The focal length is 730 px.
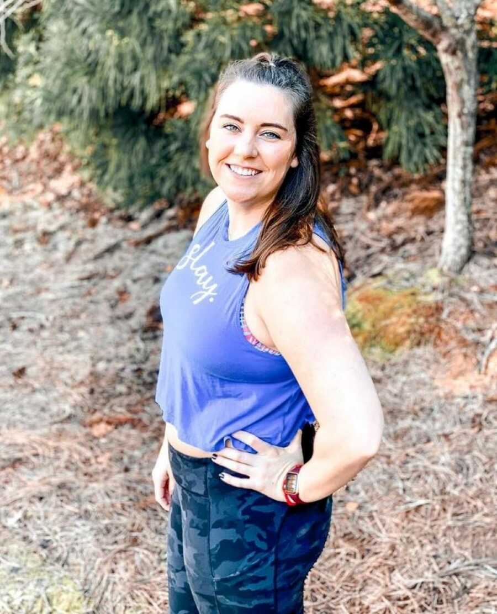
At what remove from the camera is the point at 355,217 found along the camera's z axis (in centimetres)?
476

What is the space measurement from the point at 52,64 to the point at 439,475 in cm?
345

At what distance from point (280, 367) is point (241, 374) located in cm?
8

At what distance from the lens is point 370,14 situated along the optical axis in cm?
422

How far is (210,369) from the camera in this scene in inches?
58.5

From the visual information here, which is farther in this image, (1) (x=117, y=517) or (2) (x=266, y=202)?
(1) (x=117, y=517)

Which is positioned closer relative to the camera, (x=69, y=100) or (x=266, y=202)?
(x=266, y=202)

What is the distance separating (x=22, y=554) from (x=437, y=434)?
5.71 feet

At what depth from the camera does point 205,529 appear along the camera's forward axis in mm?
1611

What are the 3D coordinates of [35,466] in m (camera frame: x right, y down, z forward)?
(-0.92, 0.69, 3.18)

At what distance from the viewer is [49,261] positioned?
5.09m

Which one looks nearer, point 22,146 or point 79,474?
point 79,474

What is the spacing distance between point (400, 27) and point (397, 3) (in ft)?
3.77

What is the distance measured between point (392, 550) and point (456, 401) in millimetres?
869

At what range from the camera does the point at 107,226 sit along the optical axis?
539 cm

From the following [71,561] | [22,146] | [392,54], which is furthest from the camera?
[22,146]

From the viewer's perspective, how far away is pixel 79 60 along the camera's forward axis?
4.60 m

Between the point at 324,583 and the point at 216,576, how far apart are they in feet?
3.66

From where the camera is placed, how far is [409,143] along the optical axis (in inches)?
176

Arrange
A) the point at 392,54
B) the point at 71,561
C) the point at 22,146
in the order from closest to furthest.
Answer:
the point at 71,561, the point at 392,54, the point at 22,146

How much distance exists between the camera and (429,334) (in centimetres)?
363

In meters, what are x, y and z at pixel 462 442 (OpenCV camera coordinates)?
(0.89, 0.57, 3.07)

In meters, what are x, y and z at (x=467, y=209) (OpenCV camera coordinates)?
(1.14, -0.51, 3.81)
